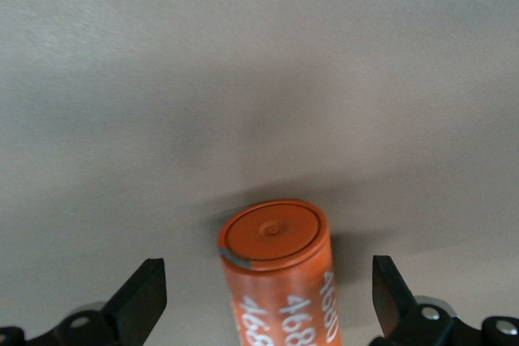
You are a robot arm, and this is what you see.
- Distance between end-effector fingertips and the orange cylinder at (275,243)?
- Something like 3.3 centimetres.
